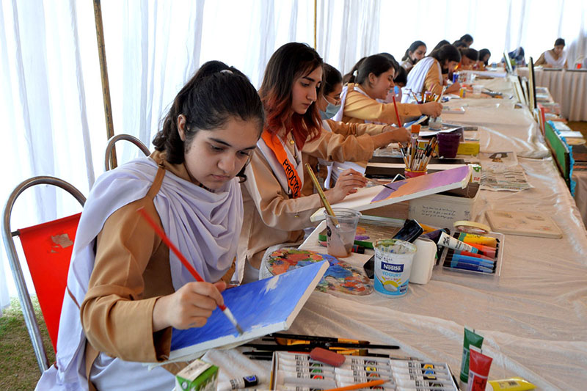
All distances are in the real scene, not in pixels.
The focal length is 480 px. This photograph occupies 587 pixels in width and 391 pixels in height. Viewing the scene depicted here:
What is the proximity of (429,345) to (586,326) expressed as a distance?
13.9 inches

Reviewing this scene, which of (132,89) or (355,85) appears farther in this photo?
(355,85)

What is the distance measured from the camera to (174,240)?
1009mm

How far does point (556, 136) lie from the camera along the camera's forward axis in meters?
2.47

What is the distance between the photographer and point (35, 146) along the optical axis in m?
1.70

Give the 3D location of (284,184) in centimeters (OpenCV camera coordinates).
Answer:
(-3, -4, 163)

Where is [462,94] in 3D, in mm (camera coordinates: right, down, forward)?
(1644, -977, 4629)

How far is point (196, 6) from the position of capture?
7.39 feet

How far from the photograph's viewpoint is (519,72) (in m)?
6.49

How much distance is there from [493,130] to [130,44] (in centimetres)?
220

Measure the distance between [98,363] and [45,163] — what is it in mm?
1010

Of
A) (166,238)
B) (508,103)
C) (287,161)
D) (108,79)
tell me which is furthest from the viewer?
(508,103)

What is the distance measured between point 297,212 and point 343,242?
305 mm

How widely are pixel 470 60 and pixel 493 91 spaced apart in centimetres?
222

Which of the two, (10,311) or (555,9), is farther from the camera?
(555,9)

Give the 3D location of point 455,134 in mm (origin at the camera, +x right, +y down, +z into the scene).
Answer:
(749, -282, 2205)

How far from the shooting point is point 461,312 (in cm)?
98

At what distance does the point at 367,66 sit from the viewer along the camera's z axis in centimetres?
288

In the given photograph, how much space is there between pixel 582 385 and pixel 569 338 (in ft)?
0.55

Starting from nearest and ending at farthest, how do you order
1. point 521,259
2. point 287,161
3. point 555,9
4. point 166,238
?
point 166,238 → point 521,259 → point 287,161 → point 555,9

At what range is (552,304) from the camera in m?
1.03

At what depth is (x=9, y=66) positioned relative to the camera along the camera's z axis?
1.55 m

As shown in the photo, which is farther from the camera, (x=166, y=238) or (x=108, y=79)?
(x=108, y=79)
